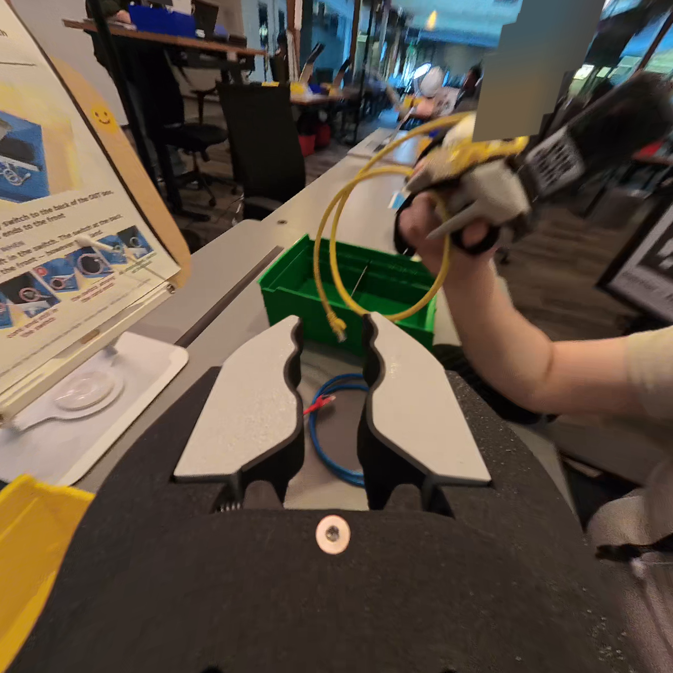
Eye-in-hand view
- From this vantage point, how far off is pixel <178, 54> in centimeters?
- about 182.6 centimeters
- In this image, is pixel <167, 368> over 90 centimeters away from the camera? Answer yes or no.
- no
- Work out how far pixel <16, 339> is from the camera's viewpoint. Report lengths in centimeters.
- about 23.0 centimeters
- From the camera's point of view, is pixel <374, 21> or pixel <67, 71> farther away?
- pixel <374, 21>
- From the camera's point of view, is pixel <334, 448> more than 72 centimeters away? Answer yes or no.
- no
- For this image, determine the depth of pixel <550, 324>. Report lengths in centimeters.
- about 185.3 centimeters
- How far would I have to move to get from pixel <16, 339> to pixel <178, 54> in a straight line in centimeters?
- about 254.4 centimeters
